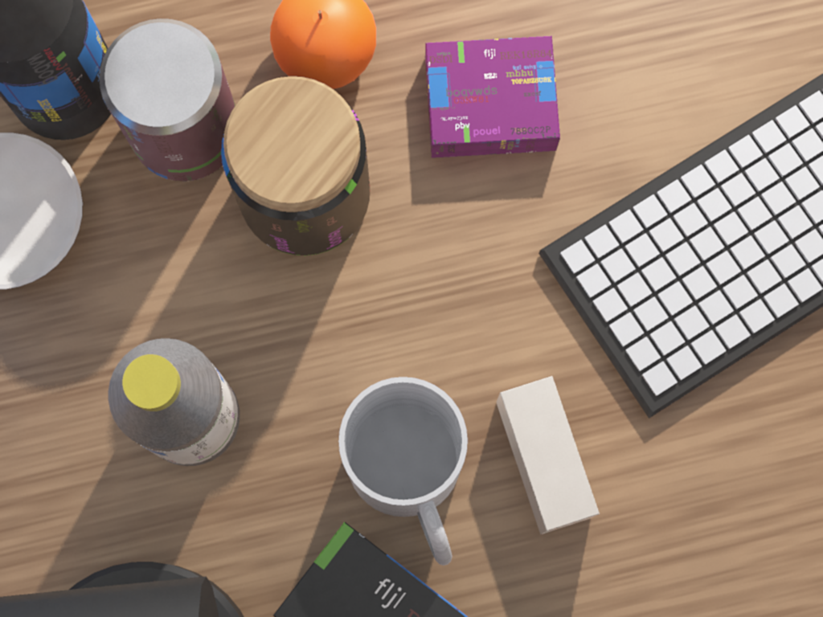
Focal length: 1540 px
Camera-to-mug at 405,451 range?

98.7 centimetres

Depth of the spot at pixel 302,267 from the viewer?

101.4 centimetres

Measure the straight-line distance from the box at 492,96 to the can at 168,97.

21.7 centimetres

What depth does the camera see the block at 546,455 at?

94.5 centimetres

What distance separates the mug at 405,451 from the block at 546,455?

9.7 centimetres

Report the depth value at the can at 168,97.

92.1 centimetres

